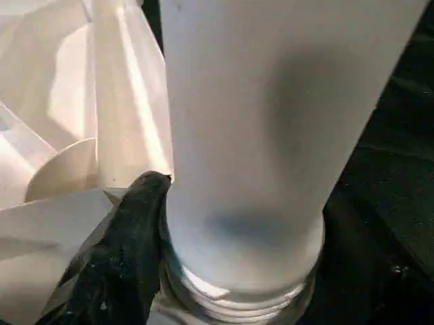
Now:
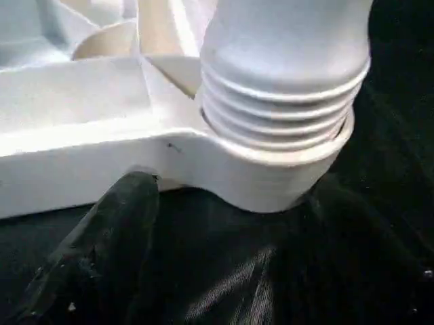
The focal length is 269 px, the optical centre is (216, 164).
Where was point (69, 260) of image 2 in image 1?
on the gripper
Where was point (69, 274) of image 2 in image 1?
on the gripper
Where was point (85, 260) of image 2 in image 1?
on the gripper
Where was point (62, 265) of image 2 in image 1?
on the gripper
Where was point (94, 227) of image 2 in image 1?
on the gripper
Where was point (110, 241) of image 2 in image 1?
on the gripper
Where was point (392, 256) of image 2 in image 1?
on the gripper
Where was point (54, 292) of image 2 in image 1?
on the gripper
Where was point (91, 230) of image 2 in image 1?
on the gripper
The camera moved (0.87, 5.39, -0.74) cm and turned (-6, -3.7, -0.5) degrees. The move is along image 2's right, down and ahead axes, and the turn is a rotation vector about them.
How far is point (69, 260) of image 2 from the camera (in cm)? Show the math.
In image 1: it moves with the camera, so can't triangulate
Depth ≈ 5.8 cm
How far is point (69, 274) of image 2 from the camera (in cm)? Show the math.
In image 1: it moves with the camera, so can't triangulate
Depth ≈ 5.5 cm
